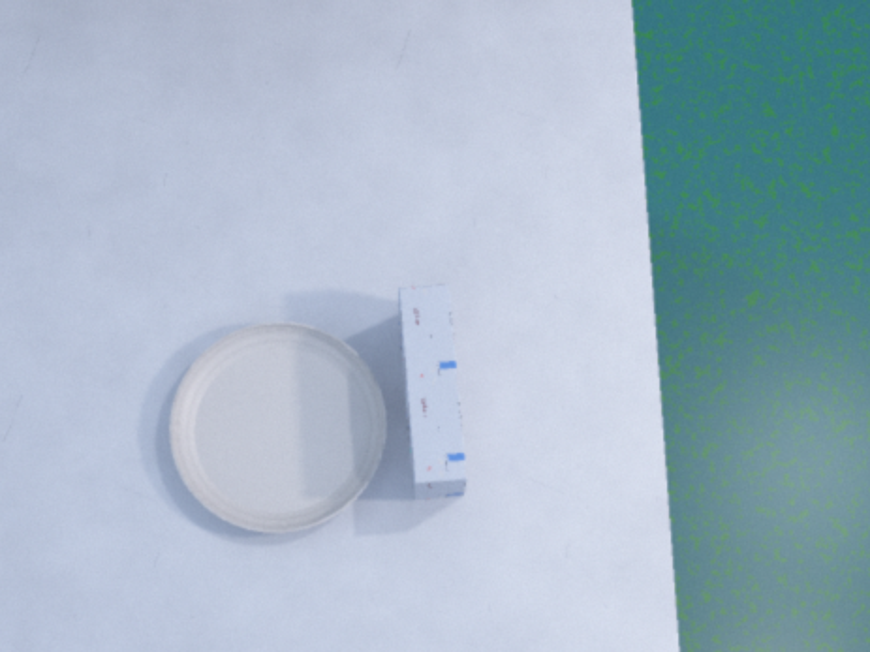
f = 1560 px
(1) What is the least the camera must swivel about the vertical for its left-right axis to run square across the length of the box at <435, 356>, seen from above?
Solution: 9°
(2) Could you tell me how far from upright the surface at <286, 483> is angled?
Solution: 90°
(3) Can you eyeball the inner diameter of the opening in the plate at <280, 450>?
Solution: 16 cm
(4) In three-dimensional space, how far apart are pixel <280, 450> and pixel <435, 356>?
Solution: 14 cm
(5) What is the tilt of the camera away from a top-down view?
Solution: 17°
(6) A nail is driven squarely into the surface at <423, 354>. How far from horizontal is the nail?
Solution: 90°
